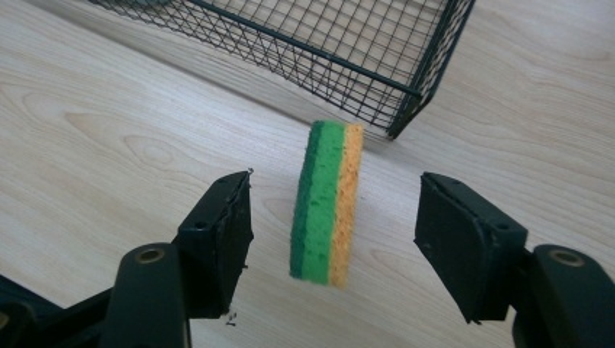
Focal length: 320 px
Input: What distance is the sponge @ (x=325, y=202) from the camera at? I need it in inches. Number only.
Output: 5.6
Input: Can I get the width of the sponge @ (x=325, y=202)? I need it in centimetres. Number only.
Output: 2.6
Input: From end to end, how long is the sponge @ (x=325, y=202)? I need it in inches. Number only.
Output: 3.0
